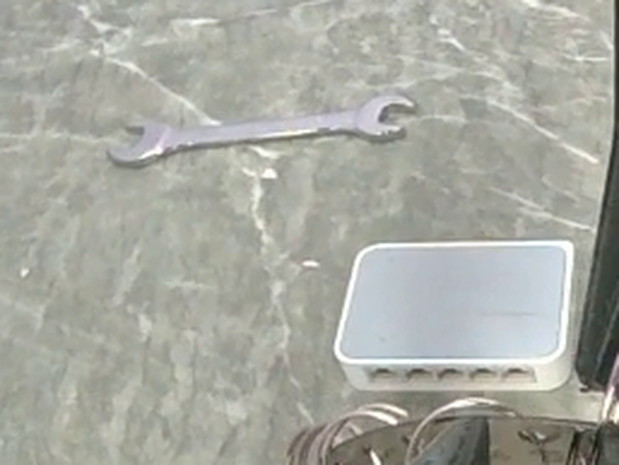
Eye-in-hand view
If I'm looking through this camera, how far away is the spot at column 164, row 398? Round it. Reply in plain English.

That's 51 cm.

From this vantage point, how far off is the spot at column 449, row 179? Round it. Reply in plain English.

About 56 cm.

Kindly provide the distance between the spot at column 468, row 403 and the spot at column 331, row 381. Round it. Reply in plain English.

About 7 cm.

